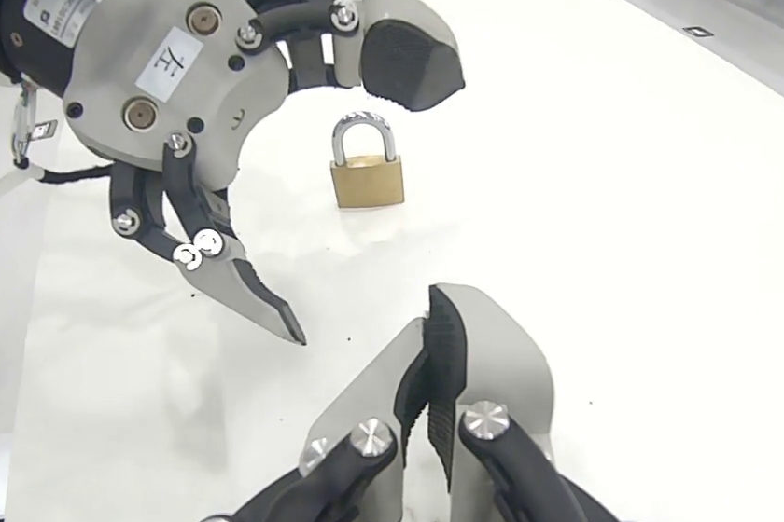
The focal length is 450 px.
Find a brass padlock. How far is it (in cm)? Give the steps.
Location: (365, 182)
Edge pixels: (332, 162), (398, 156)
Span in the image = sqrt((398 - 332)^2 + (162 - 156)^2) = 66 px
Actual span ≈ 4.2 cm
Distance = focal length * actual span / span in the image = 450 * 4.2 / 66 = 28.6 cm
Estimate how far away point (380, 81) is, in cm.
18.9
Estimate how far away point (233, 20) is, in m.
0.153
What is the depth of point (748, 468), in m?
0.188
